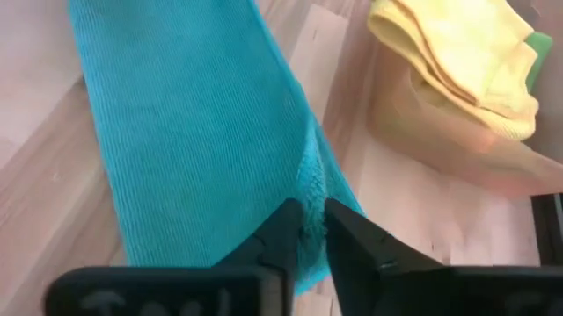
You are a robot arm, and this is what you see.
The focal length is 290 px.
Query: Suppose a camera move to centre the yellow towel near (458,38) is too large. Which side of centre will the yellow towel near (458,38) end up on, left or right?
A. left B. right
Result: A.
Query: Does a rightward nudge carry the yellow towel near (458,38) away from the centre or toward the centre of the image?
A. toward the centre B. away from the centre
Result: B.
